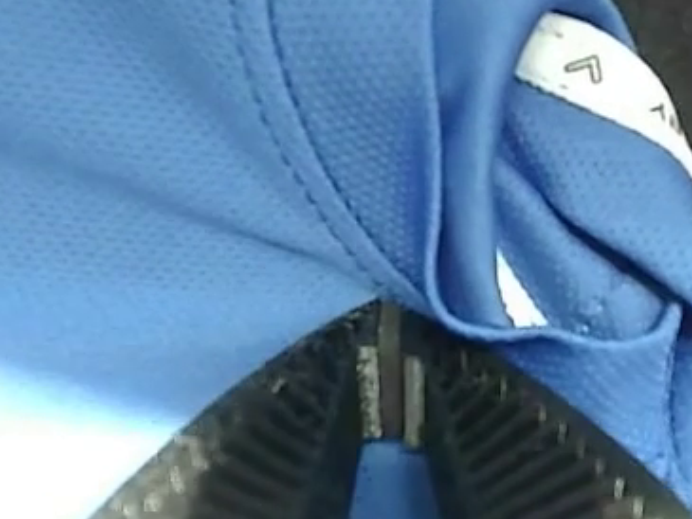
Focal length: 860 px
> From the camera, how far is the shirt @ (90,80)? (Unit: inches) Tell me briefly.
The shirt @ (90,80) lies at roughly 4.6 inches from the camera.
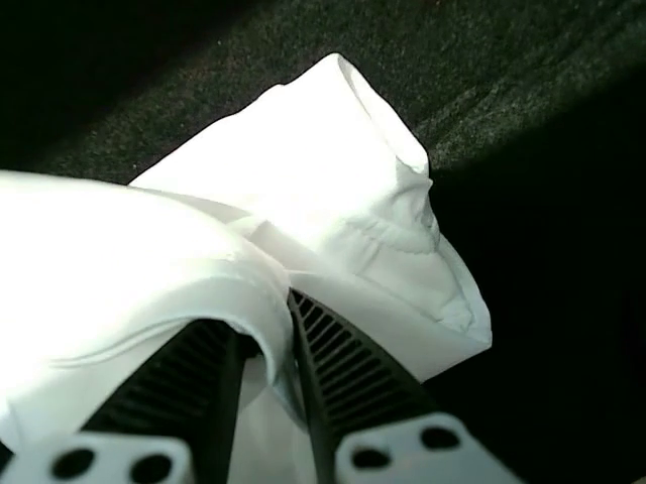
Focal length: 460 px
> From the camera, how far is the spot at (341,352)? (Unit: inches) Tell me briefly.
The spot at (341,352) lies at roughly 4.1 inches from the camera.
